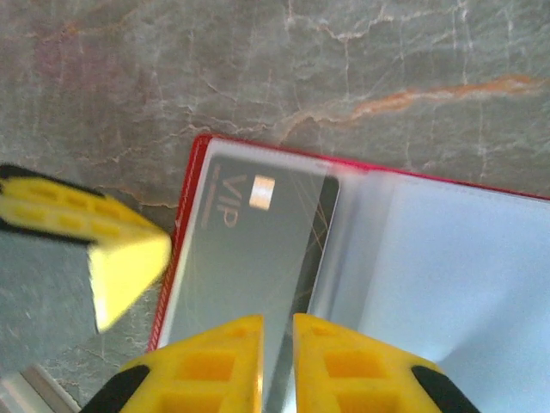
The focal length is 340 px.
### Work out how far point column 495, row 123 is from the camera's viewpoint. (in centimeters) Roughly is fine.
I'd say 10 cm.

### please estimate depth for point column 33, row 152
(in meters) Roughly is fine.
Its depth is about 0.21 m.

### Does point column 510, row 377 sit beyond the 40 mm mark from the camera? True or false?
true

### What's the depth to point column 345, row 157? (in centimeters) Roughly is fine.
Somewhere near 12 cm.

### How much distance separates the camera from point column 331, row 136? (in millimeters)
Around 123 mm.

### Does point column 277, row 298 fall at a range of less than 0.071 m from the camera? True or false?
false

